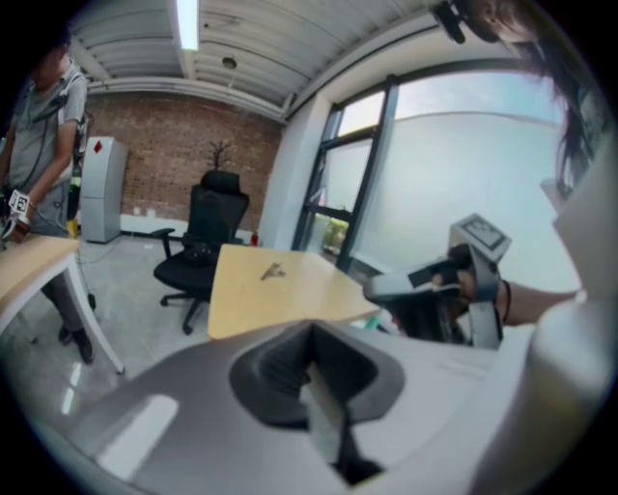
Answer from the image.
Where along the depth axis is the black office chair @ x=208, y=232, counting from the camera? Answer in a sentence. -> The estimated depth of the black office chair @ x=208, y=232 from the camera is 3.5 ft.
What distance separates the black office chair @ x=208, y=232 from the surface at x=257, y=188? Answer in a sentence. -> The vector from the black office chair @ x=208, y=232 to the surface at x=257, y=188 has a length of 5.8 ft.
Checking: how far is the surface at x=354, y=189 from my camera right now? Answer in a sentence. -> Looking through the camera, the surface at x=354, y=189 is about 4.5 ft away.
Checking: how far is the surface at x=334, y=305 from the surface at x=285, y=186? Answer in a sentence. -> The real-world distance between the surface at x=334, y=305 and the surface at x=285, y=186 is approximately 5.7 ft.
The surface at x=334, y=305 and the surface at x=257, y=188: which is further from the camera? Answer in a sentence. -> Comparing the surface at x=334, y=305 with the surface at x=257, y=188, the object at greater depth is the surface at x=257, y=188.
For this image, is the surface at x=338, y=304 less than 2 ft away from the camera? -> Yes.
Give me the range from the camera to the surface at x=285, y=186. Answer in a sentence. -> As far as I can tell, the surface at x=285, y=186 is 6.0 ft from the camera.
